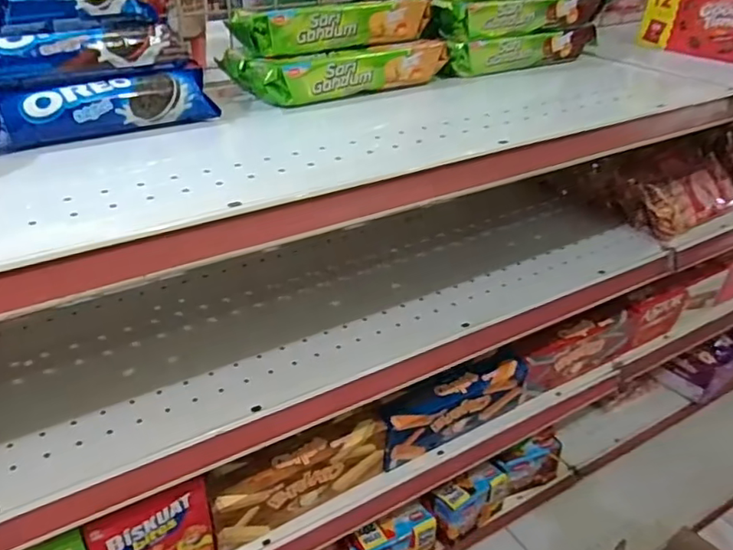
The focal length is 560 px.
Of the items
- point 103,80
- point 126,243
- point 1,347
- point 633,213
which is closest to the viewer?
point 126,243

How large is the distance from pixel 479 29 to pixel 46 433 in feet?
1.94

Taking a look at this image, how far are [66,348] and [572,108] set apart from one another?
547mm

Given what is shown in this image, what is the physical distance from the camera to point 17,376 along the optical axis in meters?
0.49

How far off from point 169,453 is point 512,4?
0.58m

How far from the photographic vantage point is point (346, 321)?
23.56 inches

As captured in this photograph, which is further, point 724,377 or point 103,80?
point 724,377

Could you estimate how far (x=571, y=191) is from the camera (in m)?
0.87

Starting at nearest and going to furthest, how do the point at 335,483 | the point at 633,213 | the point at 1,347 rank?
the point at 1,347
the point at 335,483
the point at 633,213

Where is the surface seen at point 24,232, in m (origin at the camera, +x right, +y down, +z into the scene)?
(-0.211, -0.026, 0.324)

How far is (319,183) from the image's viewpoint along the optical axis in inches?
15.82

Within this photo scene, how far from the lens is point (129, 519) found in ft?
1.52

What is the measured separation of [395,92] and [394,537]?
0.59m

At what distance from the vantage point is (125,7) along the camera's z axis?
46.1cm

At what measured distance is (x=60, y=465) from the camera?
0.42 meters

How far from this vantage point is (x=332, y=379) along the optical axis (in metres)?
0.52

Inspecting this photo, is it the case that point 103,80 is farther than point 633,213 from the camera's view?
No

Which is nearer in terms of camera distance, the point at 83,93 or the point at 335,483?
the point at 83,93

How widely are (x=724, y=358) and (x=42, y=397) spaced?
122.4 cm

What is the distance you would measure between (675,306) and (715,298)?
0.519ft

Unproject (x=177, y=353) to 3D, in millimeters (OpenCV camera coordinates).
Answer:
(-188, 77, 537)

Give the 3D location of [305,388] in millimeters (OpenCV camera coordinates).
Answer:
(-57, 104, 511)

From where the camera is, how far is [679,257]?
30.96 inches
